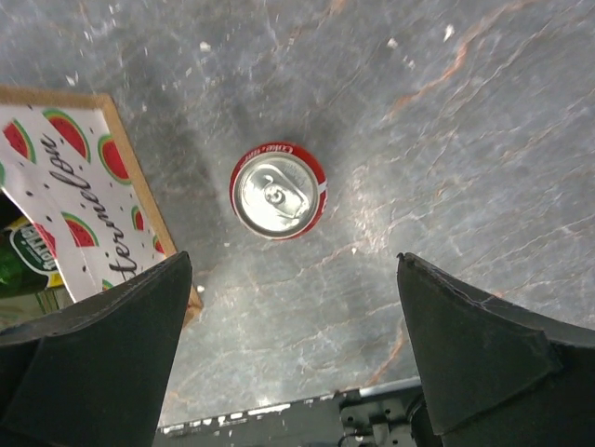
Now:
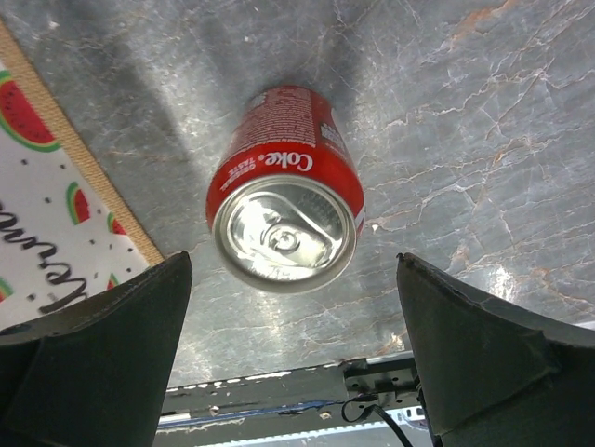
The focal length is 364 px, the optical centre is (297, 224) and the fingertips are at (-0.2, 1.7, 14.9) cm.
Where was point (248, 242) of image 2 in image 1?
[251, 199]
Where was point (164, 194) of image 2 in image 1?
[196, 222]
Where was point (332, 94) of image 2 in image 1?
[315, 149]
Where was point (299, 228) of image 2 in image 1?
[284, 187]
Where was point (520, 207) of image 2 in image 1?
[464, 233]
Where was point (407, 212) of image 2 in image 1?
[377, 237]
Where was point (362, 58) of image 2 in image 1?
[333, 126]
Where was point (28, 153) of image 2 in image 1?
[113, 181]
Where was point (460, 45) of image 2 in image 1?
[396, 117]
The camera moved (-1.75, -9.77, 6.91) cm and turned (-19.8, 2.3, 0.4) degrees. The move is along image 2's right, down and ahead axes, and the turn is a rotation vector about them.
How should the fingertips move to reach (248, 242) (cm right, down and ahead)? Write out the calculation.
Same point in image 1: (251, 199)
Lens distortion: small
With the camera's turn undone = (251, 199) rotated by (19.8, -2.3, -0.4) degrees = (230, 64)
Disparity in y = 64 − 242 = -178 px
Pixels from centre = 64 − 224 = -160 px
Depth = (focal length × move down − pixels from centre × move ahead) / disparity = (364 × (-9.77) − (-160) × 6.91) / (-178) = (-3556.28 − (-1105.6)) / (-178) = -2450.68 / (-178) = 13.8 cm
Right of the camera = (x − centre x) × depth / focal length = (248 − 297) × 13.8 / 364 = -1.9 cm
Down from the camera = (y − centre y) × depth / focal length = (242 − 224) × 13.8 / 364 = 0.7 cm
From the fingertips = (right, down, depth) − fingertips = (-1.9, 0.7, 13.8) − (-0.2, 1.7, 14.9) = (-1.7, -1.0, -1.1) cm
Would the fingertips close on that exact spot? maybe
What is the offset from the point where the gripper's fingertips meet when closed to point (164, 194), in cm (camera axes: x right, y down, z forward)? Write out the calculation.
Same point in image 1: (196, 222)
Lens distortion: small
With the camera's turn undone = (196, 222) rotated by (19.8, -2.3, -0.4) degrees = (172, 91)
Disparity in y = 91 − 194 = -103 px
Pixels from centre = 91 − 224 = -133 px
Depth = (focal length × move down − pixels from centre × move ahead) / disparity = (364 × (-9.77) − (-133) × 6.91) / (-103) = (-3556.28 − (-919.03)) / (-103) = -2637.25 / (-103) = 25.6 cm
Right of the camera = (x − centre x) × depth / focal length = (164 − 297) × 25.6 / 364 = -9.4 cm
Down from the camera = (y − centre y) × depth / focal length = (194 − 224) × 25.6 / 364 = -2.1 cm
From the fingertips = (right, down, depth) − fingertips = (-9.4, -2.1, 25.6) − (-0.2, 1.7, 14.9) = (-9.2, -3.8, 10.7) cm
Would the fingertips close on that exact spot? no
